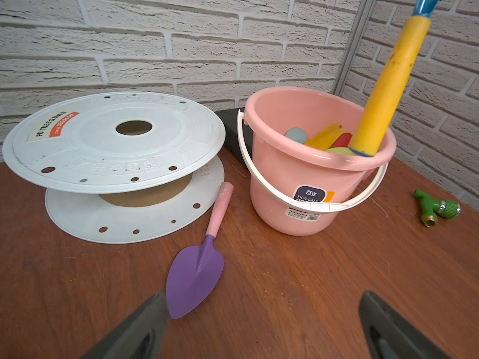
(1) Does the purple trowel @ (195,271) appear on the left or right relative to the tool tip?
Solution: The answer is left.
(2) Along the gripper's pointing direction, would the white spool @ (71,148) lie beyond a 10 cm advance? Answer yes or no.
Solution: Yes.
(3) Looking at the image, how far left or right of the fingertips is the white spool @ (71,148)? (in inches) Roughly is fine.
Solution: About 10 in left.
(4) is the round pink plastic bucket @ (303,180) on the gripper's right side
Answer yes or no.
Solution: Yes.
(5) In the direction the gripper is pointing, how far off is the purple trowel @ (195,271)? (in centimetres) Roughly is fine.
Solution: Something like 14 cm.
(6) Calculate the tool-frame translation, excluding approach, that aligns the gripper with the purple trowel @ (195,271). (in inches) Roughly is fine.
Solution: Shift 4 in left and 6 in down.
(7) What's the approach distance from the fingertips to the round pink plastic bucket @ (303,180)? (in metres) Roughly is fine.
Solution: Close to 0.17 m.
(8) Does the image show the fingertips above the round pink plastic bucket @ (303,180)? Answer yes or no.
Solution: No.
